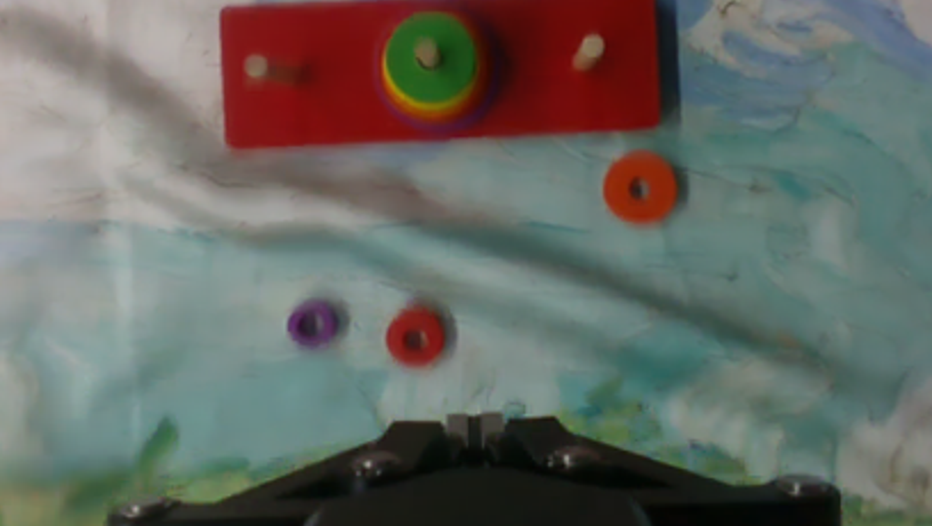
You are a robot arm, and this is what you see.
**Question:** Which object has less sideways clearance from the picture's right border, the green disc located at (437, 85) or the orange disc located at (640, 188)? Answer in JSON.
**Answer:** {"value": "the orange disc"}

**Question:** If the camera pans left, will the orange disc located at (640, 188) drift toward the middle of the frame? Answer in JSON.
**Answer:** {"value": "no"}

